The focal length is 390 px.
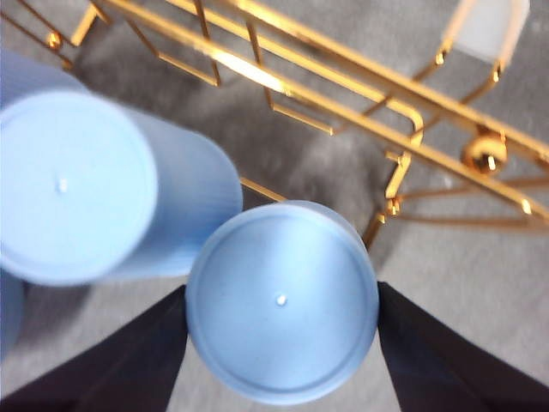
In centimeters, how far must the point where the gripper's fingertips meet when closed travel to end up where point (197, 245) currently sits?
4.7

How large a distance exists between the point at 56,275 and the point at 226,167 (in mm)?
89

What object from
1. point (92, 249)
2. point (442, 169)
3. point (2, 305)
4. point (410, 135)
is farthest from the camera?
point (410, 135)

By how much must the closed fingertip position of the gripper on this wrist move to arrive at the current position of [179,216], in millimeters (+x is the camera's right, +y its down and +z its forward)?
(-34, -26, 2)

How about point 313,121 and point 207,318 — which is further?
point 313,121

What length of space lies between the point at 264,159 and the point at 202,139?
8.2 centimetres

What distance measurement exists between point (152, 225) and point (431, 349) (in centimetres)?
7.9

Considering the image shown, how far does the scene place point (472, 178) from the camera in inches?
3.33

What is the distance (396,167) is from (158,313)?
7.60 inches

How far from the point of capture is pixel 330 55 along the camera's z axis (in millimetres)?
102

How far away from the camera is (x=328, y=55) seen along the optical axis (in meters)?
0.102

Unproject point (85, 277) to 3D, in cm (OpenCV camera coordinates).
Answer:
(-5.5, 2.1, 10.9)

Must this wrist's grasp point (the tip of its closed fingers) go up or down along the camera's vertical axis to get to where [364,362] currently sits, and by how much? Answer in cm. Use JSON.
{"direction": "down", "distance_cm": 7.5}

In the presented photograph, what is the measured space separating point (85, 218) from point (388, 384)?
8.85 inches

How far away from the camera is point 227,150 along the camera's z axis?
0.256m

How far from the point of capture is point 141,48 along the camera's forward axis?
0.257 metres

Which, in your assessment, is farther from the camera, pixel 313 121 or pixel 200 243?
pixel 313 121

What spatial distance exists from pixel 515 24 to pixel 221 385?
0.250 meters

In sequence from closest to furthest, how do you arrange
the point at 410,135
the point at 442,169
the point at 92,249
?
the point at 442,169
the point at 92,249
the point at 410,135

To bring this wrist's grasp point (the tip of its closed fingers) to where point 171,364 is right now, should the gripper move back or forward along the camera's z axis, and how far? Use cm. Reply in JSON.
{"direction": "back", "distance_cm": 1.8}

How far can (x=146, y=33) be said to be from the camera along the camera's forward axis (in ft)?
0.839

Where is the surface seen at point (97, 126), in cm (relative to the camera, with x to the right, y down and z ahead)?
(-5.2, -2.2, 10.9)

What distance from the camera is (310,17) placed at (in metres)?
0.255

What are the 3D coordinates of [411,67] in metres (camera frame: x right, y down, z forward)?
(0.085, -0.090, 0.254)

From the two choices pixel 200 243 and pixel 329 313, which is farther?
pixel 200 243

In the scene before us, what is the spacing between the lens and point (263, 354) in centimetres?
10.9

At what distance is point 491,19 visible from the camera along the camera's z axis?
0.355ft
